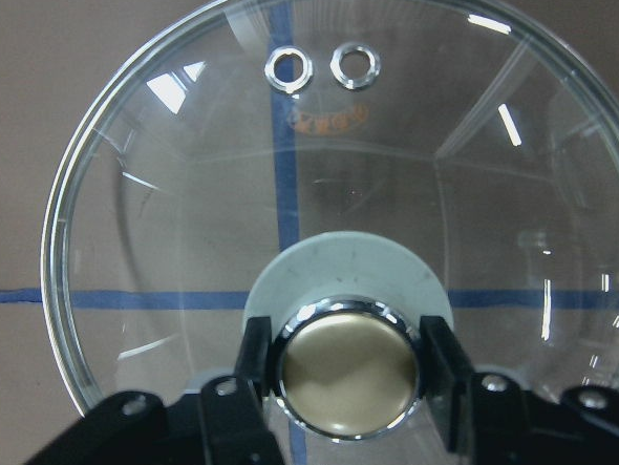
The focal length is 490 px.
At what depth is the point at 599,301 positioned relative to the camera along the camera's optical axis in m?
0.229

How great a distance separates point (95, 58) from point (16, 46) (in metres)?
0.037

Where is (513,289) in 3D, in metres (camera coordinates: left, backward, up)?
(-0.098, -0.235, -0.027)

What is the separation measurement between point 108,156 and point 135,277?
0.064 m

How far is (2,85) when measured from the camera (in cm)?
22.2

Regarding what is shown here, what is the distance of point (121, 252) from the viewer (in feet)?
0.798

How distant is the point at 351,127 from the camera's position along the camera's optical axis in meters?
0.213

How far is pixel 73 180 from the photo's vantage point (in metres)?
0.189

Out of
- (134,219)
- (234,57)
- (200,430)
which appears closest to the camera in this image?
(200,430)

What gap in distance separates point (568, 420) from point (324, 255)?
0.080m

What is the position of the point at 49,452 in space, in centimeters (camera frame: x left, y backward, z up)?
(4.8, -9.1, -4.1)

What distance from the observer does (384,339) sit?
13.6 cm

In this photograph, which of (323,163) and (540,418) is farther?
(323,163)

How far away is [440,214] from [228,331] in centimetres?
12.1

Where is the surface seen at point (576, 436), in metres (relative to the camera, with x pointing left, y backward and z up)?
(-0.054, -0.099, -0.041)

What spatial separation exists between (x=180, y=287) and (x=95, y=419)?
0.148m

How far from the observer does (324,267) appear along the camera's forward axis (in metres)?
0.156

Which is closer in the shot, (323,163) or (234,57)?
(234,57)

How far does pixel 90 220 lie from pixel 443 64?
0.579ft

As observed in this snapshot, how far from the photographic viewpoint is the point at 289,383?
140 mm

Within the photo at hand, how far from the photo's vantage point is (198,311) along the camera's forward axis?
25.0cm

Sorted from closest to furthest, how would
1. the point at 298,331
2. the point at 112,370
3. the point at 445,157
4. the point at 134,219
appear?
the point at 298,331, the point at 445,157, the point at 134,219, the point at 112,370

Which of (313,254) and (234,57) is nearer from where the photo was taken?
(313,254)
